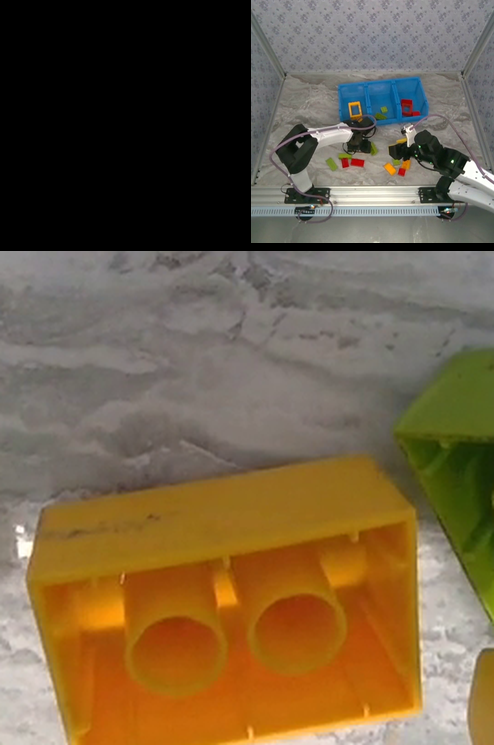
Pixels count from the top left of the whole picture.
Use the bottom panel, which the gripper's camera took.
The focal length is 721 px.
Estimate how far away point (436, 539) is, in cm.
11.6
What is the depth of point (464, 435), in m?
0.09
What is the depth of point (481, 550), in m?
0.10
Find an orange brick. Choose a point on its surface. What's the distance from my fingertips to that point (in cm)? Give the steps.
Where the fingertips would meet: at (221, 688), depth ≈ 9.3 cm
Orange brick: at (226, 610), depth ≈ 9.5 cm
Ahead = object depth − fingertip depth = 9.5 − 9.3 = 0.2 cm
Right of the fingertips ≈ 0.1 cm
Down from the fingertips ≈ -1.0 cm
Total distance = √(ahead² + right² + down²) = √(0.2² + 0.1² + (-1.0)²) = 1.0 cm
